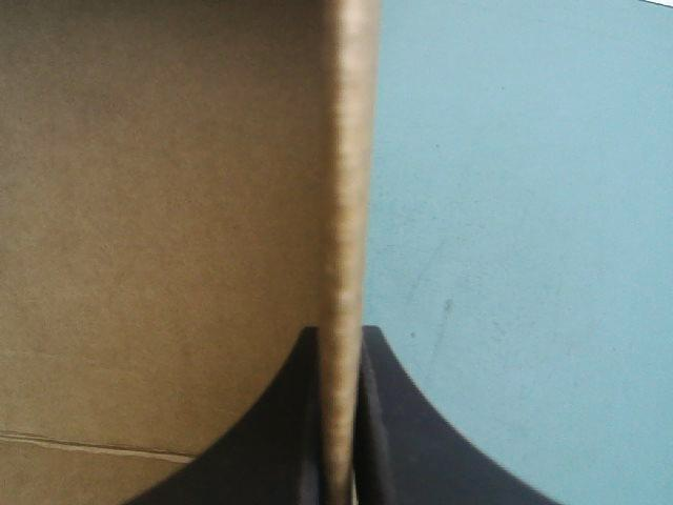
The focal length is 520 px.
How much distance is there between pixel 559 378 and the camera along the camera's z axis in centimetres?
40.6

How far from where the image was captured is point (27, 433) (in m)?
0.21

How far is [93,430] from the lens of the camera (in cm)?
21.3

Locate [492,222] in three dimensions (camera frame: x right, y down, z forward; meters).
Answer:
(0.135, -0.005, 0.447)

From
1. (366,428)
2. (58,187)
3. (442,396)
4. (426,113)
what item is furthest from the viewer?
(426,113)

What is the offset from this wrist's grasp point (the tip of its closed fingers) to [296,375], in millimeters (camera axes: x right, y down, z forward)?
(-8, -6, -28)

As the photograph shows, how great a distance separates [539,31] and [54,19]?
18.36 inches

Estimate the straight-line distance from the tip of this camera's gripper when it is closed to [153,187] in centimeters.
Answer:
10.3

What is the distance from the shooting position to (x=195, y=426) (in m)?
0.21

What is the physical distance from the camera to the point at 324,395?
92 millimetres

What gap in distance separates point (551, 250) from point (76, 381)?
36.9cm

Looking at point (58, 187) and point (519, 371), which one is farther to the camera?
point (519, 371)

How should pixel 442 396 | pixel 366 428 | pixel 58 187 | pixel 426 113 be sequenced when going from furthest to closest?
pixel 426 113 > pixel 442 396 > pixel 58 187 > pixel 366 428

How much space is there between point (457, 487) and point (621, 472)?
15.99 inches

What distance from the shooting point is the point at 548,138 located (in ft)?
1.55

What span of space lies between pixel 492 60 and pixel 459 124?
7.9 centimetres

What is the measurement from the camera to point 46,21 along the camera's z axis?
169 mm

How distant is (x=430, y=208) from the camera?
0.45 m

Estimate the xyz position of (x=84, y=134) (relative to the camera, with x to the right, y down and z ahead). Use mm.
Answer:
(-87, -32, 181)

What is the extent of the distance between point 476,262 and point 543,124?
149mm

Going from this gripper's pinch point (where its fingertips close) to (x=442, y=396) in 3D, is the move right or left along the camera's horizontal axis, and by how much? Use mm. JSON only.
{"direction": "right", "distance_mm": 81}

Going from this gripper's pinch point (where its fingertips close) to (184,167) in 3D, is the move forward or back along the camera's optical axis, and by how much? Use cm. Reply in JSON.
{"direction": "forward", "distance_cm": 6.2}

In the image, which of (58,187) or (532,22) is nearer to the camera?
(58,187)

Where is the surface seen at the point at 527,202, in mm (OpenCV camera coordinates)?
(167, -22, 454)

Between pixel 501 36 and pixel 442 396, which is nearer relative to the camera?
pixel 442 396

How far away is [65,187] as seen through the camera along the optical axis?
18.7 cm
